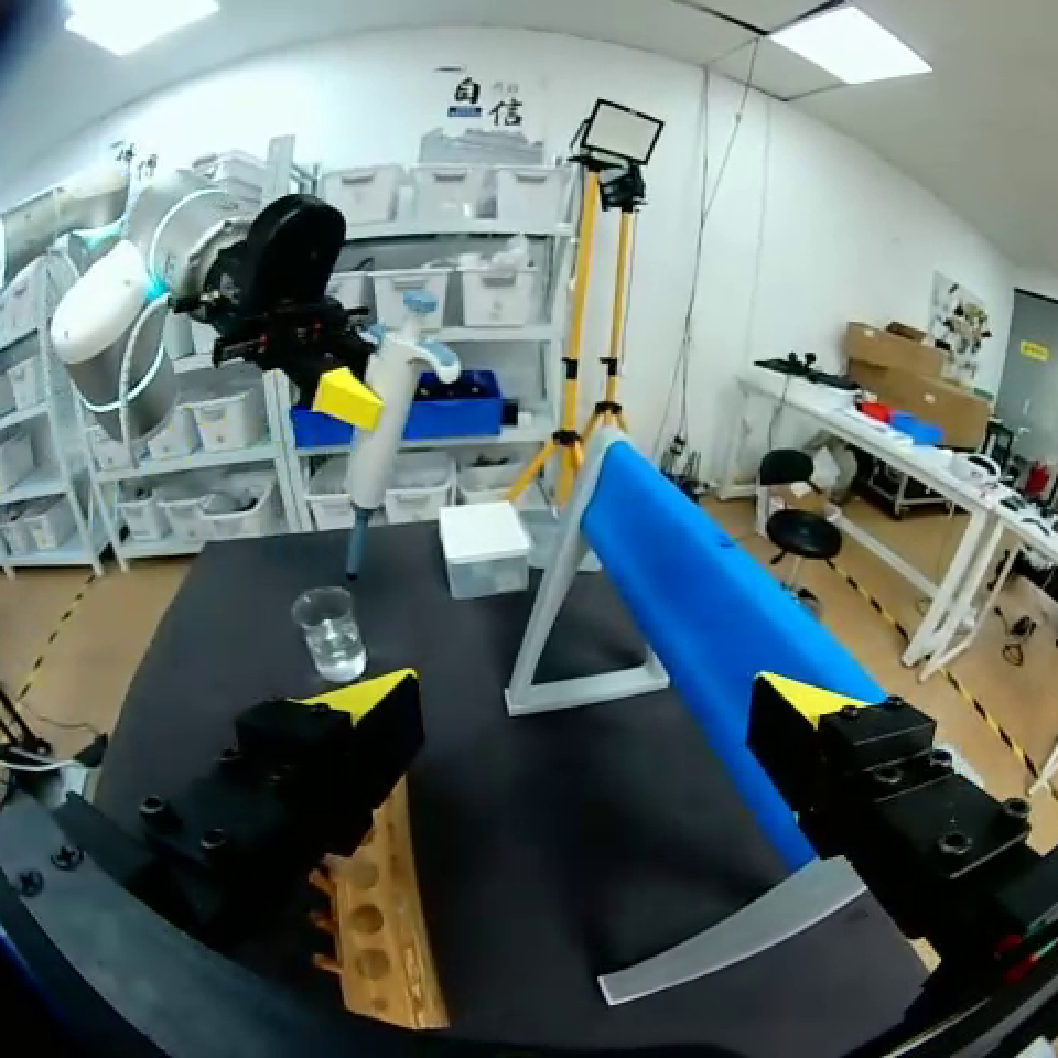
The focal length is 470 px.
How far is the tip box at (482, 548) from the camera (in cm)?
57.7
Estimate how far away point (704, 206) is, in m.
2.104
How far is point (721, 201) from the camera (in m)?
2.124
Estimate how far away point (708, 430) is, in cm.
279.2
